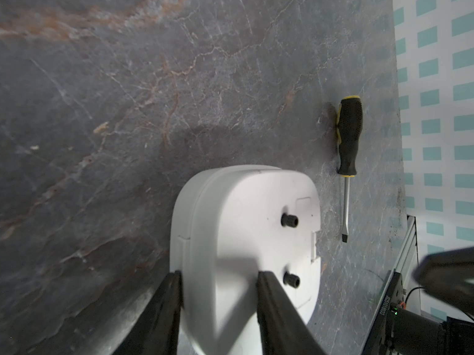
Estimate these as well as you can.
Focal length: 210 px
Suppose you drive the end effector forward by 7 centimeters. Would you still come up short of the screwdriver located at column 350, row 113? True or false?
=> True.
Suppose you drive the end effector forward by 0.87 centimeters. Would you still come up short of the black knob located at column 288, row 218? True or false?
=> True.
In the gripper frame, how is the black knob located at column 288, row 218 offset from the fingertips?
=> Move the gripper 3.6 centimeters right, 2.0 centimeters up and 2.0 centimeters forward.
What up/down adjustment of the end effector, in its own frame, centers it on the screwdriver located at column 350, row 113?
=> Shift 3.8 centimeters up.
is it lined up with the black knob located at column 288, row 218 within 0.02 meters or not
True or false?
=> False.
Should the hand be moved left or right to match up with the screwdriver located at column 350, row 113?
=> Pretty sure it's right.
